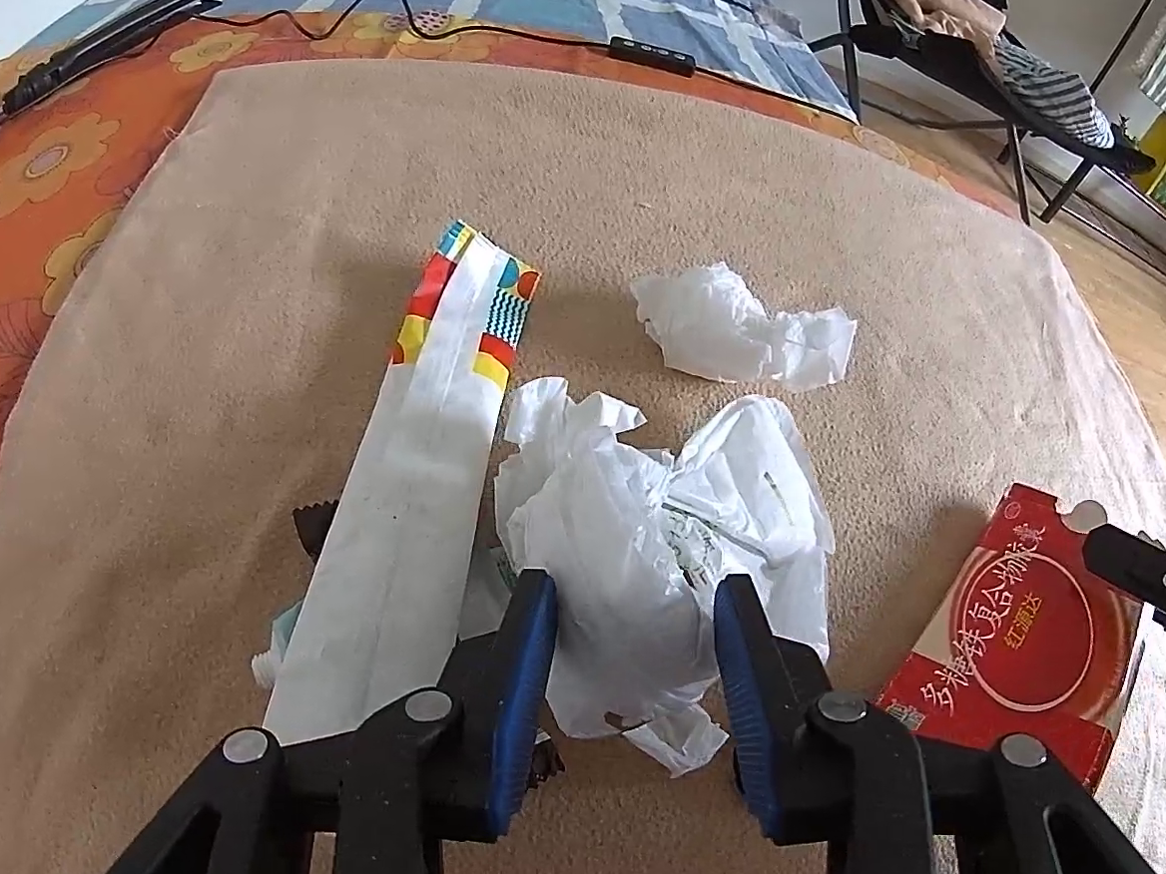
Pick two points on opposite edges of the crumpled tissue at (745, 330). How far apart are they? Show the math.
Actual span ≈ 8.3 cm
Opposite edges: (633, 298), (851, 361)
Apparent span = √((851 − 633)² + (361 − 298)²) = 227 px
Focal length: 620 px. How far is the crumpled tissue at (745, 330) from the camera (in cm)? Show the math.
Distance = focal length × actual span ÷ apparent span = 620 × 8.3 ÷ 227 = 22.7 cm
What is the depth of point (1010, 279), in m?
0.381
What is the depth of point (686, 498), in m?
0.147
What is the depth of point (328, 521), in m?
0.149
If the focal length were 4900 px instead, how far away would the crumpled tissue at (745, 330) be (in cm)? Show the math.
Distance = focal length × actual span ÷ apparent span = 4900 × 8.3 ÷ 227 = 179.2 cm
